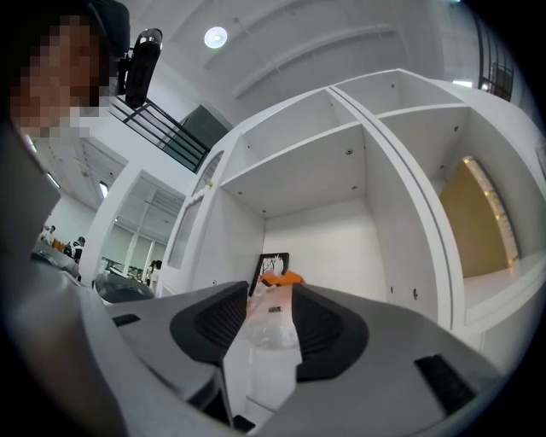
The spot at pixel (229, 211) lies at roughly 37.5 cm from the camera.
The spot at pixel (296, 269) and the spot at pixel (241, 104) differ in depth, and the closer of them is the spot at pixel (296, 269).
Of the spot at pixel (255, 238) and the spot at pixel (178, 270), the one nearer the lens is the spot at pixel (178, 270).
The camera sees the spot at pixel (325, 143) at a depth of 21.9 cm.
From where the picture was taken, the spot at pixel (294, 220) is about 44.8 cm away.
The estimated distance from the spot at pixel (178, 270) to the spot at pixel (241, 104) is 387.9 cm.
